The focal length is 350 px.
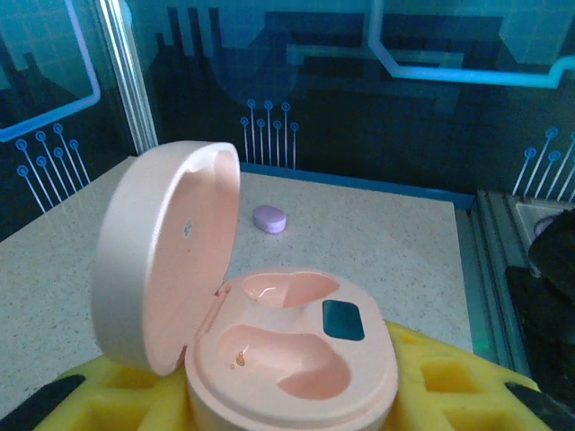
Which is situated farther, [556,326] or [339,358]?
[556,326]

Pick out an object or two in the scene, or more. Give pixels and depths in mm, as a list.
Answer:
- case (292, 355): 69 mm

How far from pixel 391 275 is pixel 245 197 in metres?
0.303

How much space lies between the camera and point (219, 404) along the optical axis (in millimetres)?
58

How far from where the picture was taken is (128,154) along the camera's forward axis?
803 millimetres

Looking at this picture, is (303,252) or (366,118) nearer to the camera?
(303,252)

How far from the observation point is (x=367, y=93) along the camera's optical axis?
62.6 centimetres

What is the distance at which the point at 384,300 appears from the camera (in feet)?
1.480

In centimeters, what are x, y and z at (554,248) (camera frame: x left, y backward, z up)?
(-26.4, -34.2, -3.3)

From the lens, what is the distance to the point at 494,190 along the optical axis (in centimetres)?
64.9

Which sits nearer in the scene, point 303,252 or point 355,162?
point 303,252

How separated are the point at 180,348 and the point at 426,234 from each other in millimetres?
548

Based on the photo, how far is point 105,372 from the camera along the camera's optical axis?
0.216 ft

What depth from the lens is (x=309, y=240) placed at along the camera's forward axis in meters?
0.552

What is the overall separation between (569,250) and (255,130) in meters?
0.570

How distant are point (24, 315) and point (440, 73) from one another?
2.301 ft

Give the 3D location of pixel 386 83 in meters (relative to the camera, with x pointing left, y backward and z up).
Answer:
(-0.173, -0.607, 0.230)

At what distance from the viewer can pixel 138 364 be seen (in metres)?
0.058
